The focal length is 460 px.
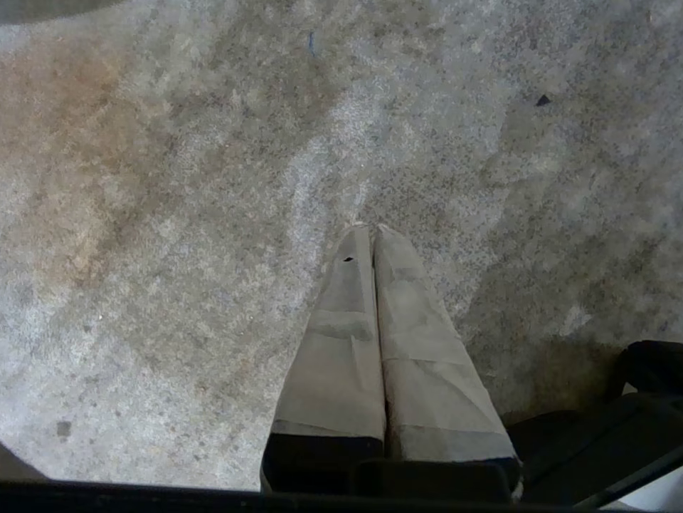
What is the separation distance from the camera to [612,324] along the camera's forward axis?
52.8cm

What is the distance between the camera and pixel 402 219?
51.2 cm

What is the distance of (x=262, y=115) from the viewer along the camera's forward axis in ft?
1.630

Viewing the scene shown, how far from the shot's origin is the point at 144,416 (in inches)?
21.68

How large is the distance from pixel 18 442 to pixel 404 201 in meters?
0.562

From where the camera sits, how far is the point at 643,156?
49.8cm

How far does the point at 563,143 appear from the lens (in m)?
0.497

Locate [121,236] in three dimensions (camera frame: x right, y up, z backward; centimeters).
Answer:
(-25.2, 2.2, -51.8)

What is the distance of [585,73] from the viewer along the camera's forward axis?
19.14 inches

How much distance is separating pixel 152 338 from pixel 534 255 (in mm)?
448

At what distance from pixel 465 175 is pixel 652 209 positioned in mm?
205

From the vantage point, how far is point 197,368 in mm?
540

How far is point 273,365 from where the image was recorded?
0.539 meters

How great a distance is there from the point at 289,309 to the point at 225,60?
0.280 metres

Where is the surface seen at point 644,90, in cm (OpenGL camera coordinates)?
(31.4, 17.1, -48.8)

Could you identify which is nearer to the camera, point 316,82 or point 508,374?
point 316,82

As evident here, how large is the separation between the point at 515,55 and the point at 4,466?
77.9 centimetres

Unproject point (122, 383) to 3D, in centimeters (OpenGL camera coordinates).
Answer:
(-26.6, -15.4, -54.5)

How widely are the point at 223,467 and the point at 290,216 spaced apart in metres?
0.321
